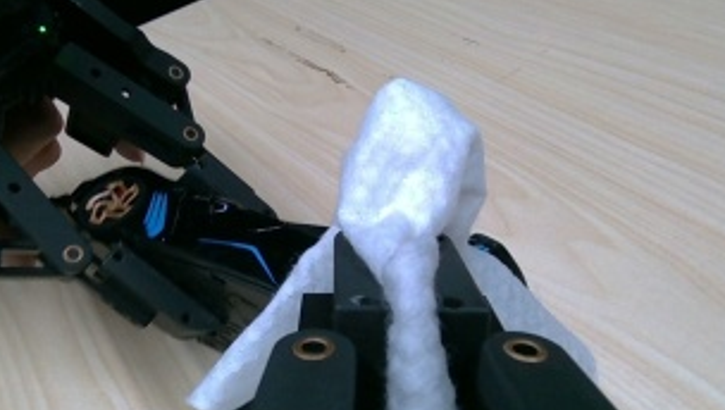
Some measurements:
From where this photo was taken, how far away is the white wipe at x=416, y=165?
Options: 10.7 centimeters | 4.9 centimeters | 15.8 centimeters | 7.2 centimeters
10.7 centimeters
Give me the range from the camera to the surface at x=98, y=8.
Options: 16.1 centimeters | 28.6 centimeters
16.1 centimeters
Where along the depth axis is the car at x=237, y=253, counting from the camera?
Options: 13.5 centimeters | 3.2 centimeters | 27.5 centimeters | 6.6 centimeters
13.5 centimeters
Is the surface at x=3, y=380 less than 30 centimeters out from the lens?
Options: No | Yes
Yes
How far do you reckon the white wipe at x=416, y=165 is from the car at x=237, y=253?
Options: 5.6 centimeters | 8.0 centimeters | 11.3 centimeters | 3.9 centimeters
5.6 centimeters
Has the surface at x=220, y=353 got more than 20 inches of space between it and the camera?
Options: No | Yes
No
